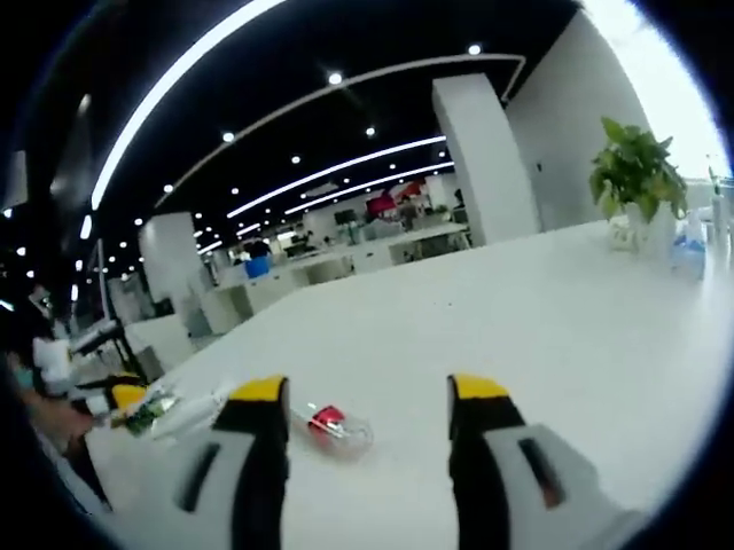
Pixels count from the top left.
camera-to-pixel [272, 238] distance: 4.72 m
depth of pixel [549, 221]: 2.37 m
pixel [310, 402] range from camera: 0.28 m
